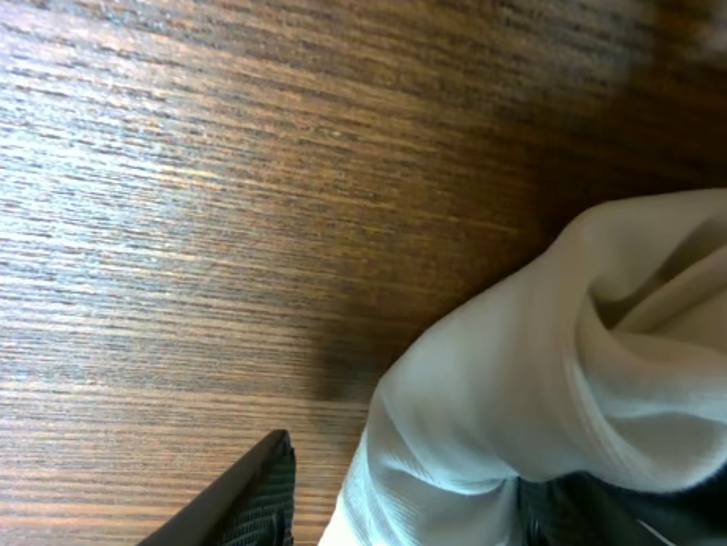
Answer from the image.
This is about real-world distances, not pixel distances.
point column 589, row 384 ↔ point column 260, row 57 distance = 5.5 cm
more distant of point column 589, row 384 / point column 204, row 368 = Point column 204, row 368
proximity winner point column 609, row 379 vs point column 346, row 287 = Point column 609, row 379
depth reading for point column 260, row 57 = 6.0 cm
